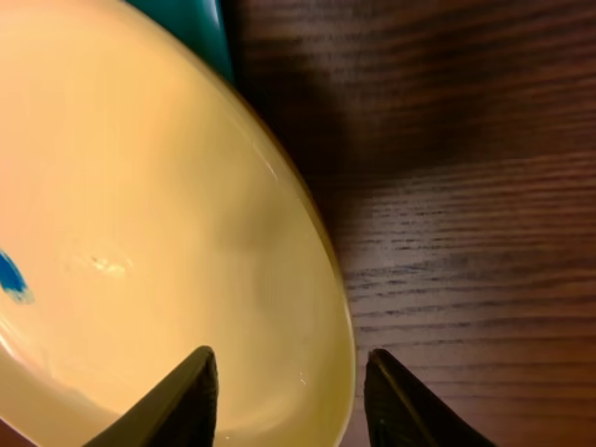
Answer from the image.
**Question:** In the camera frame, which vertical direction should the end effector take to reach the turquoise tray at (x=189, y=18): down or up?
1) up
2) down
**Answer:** 1)

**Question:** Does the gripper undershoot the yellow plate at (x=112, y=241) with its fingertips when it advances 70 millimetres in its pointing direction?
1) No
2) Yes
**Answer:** 1)

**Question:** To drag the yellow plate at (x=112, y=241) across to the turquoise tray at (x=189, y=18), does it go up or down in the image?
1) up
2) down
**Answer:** 1)

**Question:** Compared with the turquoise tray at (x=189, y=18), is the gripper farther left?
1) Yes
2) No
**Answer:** 2)

